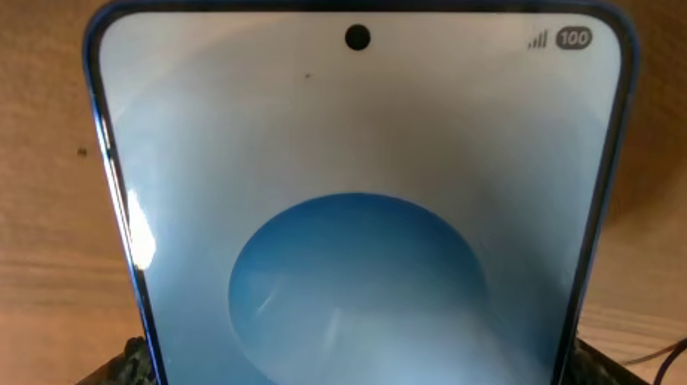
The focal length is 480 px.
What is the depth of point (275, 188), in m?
0.07
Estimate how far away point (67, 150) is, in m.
0.21
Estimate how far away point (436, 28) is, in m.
0.06
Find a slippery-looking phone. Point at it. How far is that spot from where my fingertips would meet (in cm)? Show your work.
Where the fingertips would meet: pixel (360, 366), depth ≈ 9.5 cm
Slippery-looking phone: pixel (360, 141), depth ≈ 6.9 cm
Ahead = object depth - fingertip depth = 6.9 - 9.5 = -2.6 cm
Right of the fingertips ≈ 0.0 cm
Down from the fingertips ≈ -4.1 cm
Straight-line distance = √(ahead² + right² + down²) = √((-2.6)² + 0.0² + (-4.1)²) = 4.9 cm
